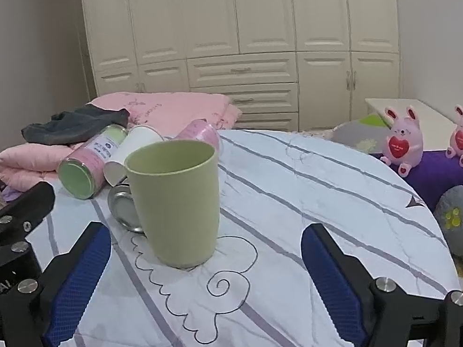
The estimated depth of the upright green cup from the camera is 8.6 in.
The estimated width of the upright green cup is 2.8 in.
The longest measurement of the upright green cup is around 4.7 in.
